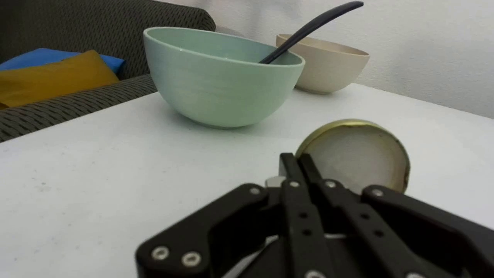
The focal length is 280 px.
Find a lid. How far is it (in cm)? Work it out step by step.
Location: (357, 158)
Endpoints: (310, 133), (409, 177)
Size in the image = √((409 − 310)² + (177 − 133)²) = 108 px
True size ≈ 6.8 cm
Distance = focal length × true size ÷ size in the image = 280 × 6.8 ÷ 108 = 17.6 cm
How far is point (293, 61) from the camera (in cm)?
28.7
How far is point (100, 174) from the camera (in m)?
0.177
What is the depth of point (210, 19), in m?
0.767
